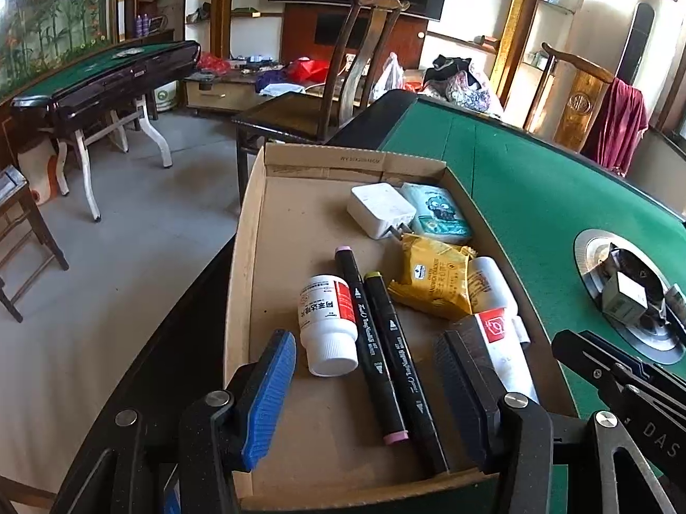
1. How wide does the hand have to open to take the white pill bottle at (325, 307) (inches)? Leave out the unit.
1.3
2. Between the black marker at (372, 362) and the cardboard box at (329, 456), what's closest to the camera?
cardboard box
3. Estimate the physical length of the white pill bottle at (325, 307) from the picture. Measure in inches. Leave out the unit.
2.5
